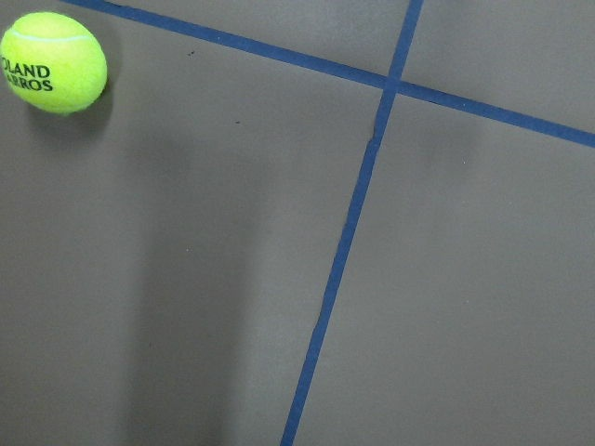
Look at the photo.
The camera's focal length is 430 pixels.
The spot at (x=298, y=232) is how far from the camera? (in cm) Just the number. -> 35.0
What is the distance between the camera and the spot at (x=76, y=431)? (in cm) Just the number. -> 36.9
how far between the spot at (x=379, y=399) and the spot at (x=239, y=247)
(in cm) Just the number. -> 17.2
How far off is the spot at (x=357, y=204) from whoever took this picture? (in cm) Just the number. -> 34.7
